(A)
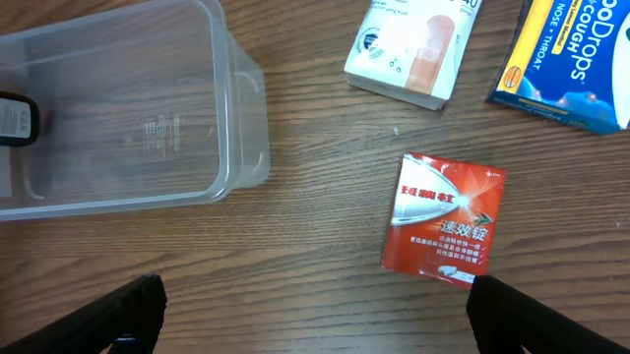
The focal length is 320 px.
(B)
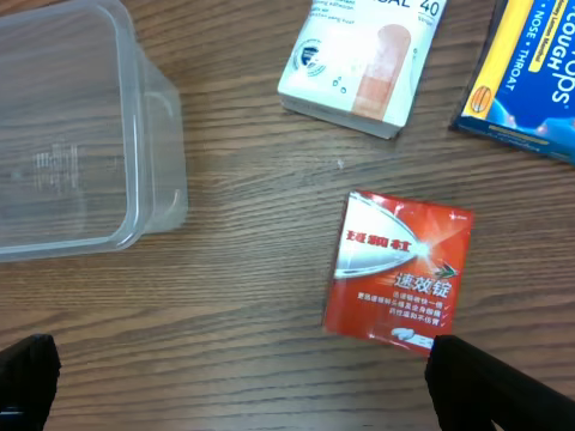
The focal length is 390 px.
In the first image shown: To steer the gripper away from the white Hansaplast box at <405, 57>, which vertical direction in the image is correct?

Down.

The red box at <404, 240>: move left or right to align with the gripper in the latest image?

Left.

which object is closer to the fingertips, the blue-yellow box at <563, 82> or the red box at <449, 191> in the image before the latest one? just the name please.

The red box.

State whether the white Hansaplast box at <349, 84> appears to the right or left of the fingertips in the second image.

Right.

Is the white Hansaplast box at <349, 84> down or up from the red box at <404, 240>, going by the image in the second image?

Up.

